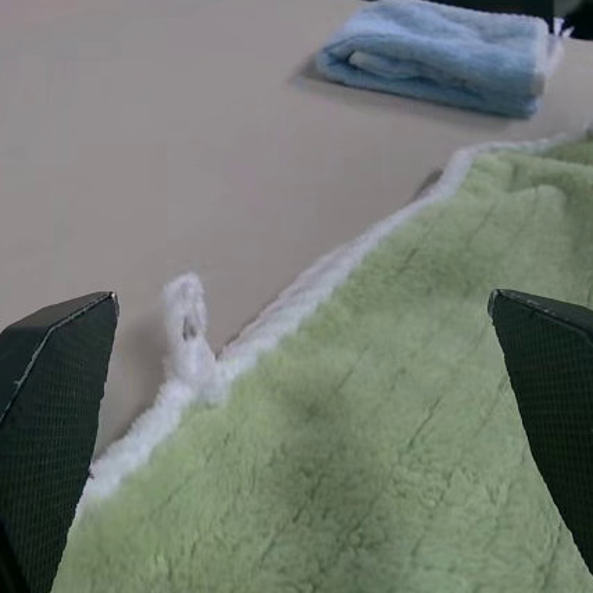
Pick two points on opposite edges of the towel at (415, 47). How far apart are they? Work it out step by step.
Physical size: about 14.8 cm
Opposite edges: (336, 33), (551, 72)
Size in pixels = sqrt((551 - 336)^2 + (72 - 33)^2) = 219 px
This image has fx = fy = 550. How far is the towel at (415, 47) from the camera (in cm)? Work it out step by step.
Depth = focal length * physical size / size in pixels = 550 * 14.8 / 219 = 37.2 cm
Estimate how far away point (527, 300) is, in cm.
9.2
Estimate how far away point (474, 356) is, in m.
0.15
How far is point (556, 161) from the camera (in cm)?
24.3
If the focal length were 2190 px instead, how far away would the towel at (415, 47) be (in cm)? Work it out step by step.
Depth = focal length * physical size / size in pixels = 2190 * 14.8 / 219 = 148.0 cm
